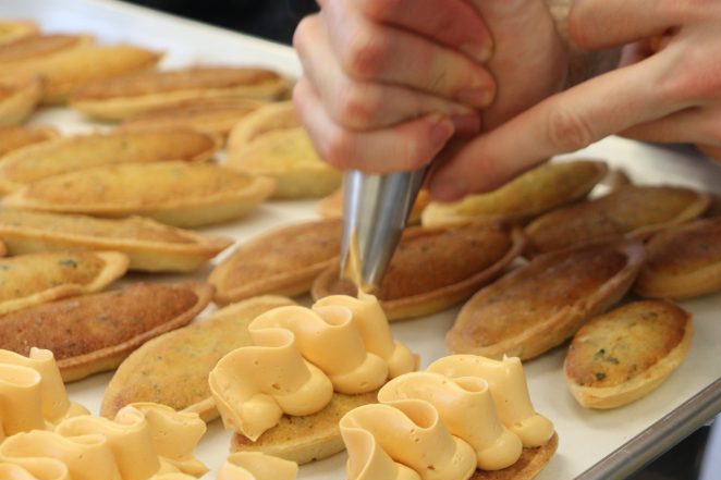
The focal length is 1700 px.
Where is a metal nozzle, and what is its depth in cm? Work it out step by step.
Position in the image: (375, 222)
Edges: (355, 284), (390, 173)
Span in pixels = √((390 − 355)² + (284 − 173)²) = 116 px
Physical span ≈ 4.9 cm
Distance = focal length × physical span ÷ span in pixels = 1700 × 4.9 ÷ 116 = 71.8 cm
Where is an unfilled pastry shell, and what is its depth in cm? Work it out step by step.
Position in the image: (436, 269)
Edges: (316, 299), (523, 241)
Span in pixels = √((523 − 316)² + (299 − 241)²) = 215 px
Physical span ≈ 9.4 cm
Distance = focal length × physical span ÷ span in pixels = 1700 × 9.4 ÷ 215 = 74.3 cm
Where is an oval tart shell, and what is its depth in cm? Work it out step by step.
Position in the image: (174, 88)
Edges: (70, 101), (281, 77)
Span in pixels = √((281 − 70)² + (101 − 77)²) = 212 px
Physical span ≈ 12.0 cm
Distance = focal length × physical span ÷ span in pixels = 1700 × 12.0 ÷ 212 = 96.2 cm
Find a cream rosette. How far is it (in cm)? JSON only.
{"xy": [434, 434], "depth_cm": 58.1}
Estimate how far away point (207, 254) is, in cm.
75.4
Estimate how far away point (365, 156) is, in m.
0.70
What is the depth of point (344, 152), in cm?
69.5
